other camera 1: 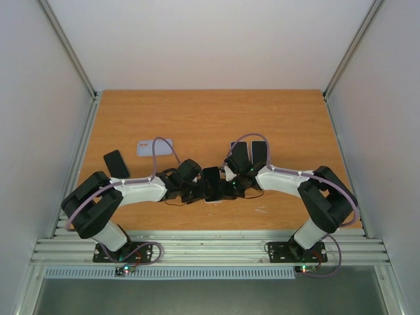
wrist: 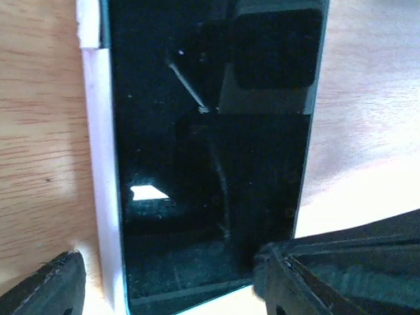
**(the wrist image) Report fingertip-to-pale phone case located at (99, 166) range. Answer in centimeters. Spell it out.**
four centimetres

